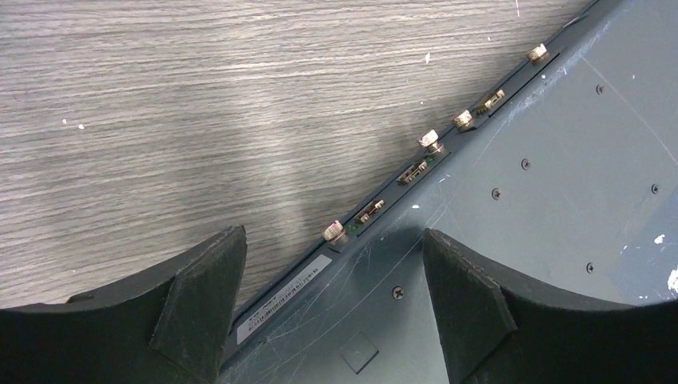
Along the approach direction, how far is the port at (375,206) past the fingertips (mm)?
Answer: 19 mm
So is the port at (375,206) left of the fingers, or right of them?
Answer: right
